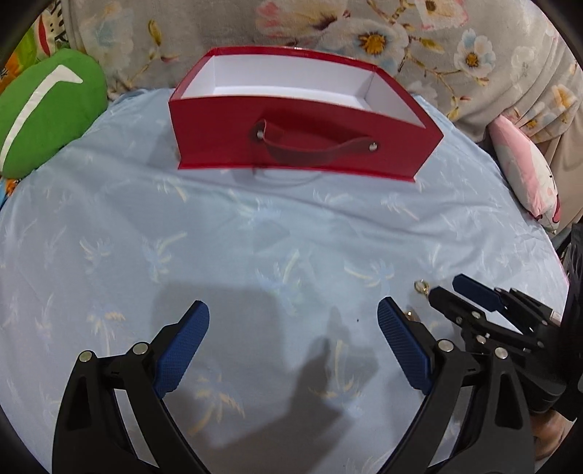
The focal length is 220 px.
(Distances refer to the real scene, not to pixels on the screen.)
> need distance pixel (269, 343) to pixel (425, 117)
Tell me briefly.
Straight-line distance, pixel (269, 343) to pixel (425, 117): 0.336 m.
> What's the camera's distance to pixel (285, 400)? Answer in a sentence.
Pixel (285, 400) sits 0.117 m from the camera.
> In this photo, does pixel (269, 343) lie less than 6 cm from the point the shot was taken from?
No.
